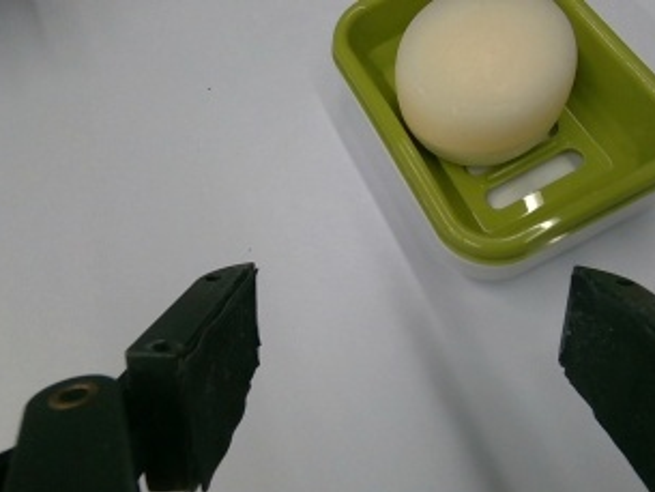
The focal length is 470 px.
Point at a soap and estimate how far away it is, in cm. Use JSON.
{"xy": [486, 74], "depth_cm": 15.8}
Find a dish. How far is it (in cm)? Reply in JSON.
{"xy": [651, 138], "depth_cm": 16.4}
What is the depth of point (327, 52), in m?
0.24
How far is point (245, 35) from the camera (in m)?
0.25
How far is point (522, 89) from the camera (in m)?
0.16
